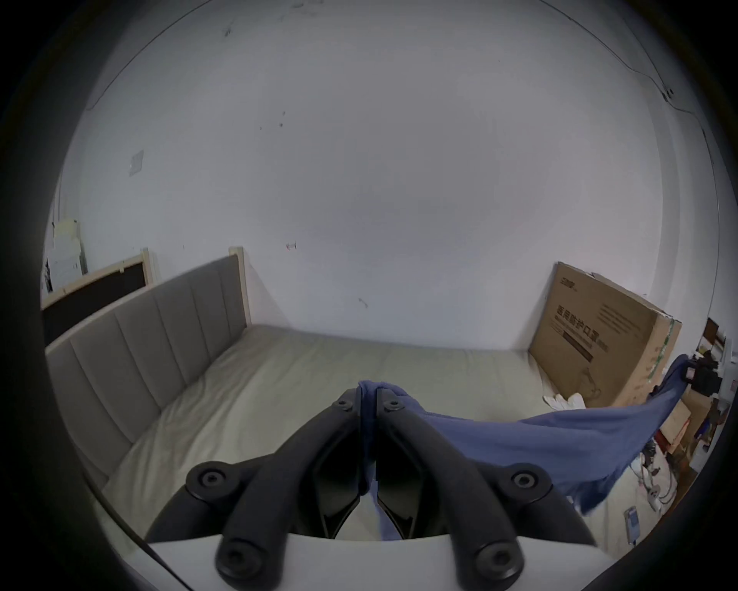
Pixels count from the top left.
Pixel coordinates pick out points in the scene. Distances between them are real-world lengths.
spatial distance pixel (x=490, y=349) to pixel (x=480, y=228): 59.0 cm.
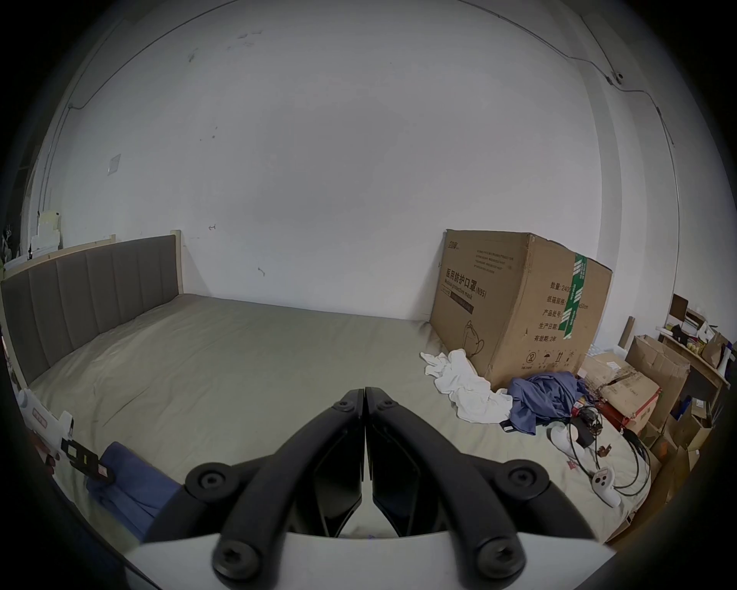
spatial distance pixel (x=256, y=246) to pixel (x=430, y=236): 89.6 cm.
